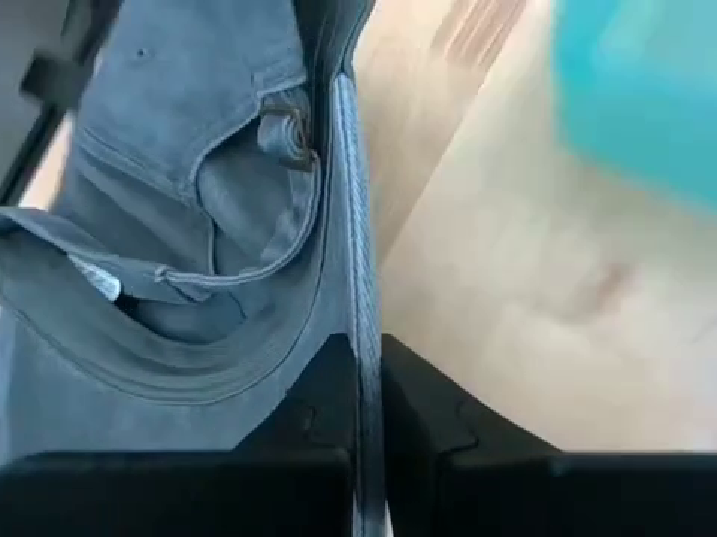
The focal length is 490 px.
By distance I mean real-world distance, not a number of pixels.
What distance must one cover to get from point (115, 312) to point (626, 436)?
179 millimetres

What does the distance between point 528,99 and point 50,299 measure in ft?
0.624

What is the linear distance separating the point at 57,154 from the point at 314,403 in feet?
0.766

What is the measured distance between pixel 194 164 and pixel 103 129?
1.52 inches

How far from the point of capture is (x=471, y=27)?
0.194 meters

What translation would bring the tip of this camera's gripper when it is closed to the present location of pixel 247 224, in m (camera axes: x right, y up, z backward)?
(-0.037, 0.034, -0.048)

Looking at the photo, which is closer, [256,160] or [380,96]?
[256,160]

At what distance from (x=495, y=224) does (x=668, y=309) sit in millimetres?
60

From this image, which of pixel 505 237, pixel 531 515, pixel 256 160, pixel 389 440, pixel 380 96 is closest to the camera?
pixel 531 515

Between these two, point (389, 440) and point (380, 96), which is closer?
point (389, 440)

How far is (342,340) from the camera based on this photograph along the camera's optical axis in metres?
0.099

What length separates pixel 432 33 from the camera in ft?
0.648

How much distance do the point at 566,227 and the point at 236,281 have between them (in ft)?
0.377

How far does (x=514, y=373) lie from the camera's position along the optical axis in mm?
170

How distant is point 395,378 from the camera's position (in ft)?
0.266

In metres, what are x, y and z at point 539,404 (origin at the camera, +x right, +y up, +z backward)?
(0.060, -0.046, -0.166)

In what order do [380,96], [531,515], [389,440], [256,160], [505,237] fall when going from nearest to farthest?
[531,515] < [389,440] < [256,160] < [505,237] < [380,96]

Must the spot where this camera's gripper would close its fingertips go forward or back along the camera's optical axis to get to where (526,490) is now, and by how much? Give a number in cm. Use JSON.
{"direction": "back", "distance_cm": 6.9}

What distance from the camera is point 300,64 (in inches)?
5.28

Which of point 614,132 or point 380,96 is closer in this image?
point 614,132

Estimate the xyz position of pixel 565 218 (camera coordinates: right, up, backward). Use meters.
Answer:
(0.071, 0.017, -0.174)

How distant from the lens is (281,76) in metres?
0.138

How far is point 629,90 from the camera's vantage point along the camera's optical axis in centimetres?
17.6

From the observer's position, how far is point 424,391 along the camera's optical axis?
7.6 centimetres

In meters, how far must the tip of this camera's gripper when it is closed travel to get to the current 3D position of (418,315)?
0.074

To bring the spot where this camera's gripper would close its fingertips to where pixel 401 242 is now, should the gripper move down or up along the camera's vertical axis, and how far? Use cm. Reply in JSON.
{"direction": "up", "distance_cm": 2.9}

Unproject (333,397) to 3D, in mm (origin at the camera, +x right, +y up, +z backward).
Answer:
(-4, -20, -73)
